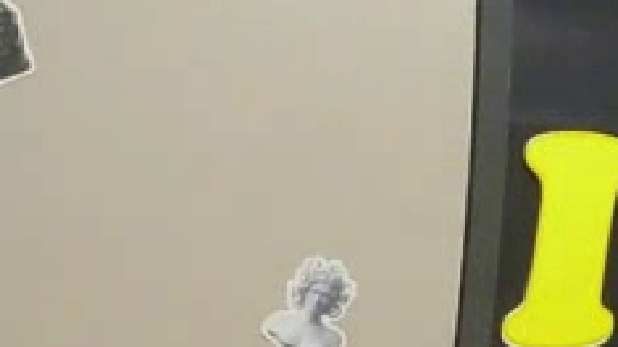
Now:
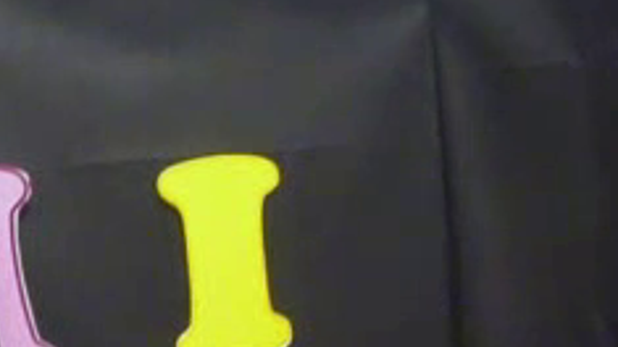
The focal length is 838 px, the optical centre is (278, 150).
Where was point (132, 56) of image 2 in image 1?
[524, 18]
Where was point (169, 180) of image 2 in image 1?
[537, 148]
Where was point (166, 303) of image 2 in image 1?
[503, 271]
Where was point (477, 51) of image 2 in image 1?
out of view
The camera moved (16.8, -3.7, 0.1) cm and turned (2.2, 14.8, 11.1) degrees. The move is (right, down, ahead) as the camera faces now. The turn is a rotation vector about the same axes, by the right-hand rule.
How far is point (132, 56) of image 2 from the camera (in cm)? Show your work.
Match in image 1: (524, 18)
Lens distortion: too large to triangulate
Depth ≈ 93.4 cm
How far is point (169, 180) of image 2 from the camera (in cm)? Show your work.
Match in image 1: (537, 148)
Lens distortion: too large to triangulate
Depth ≈ 93.9 cm
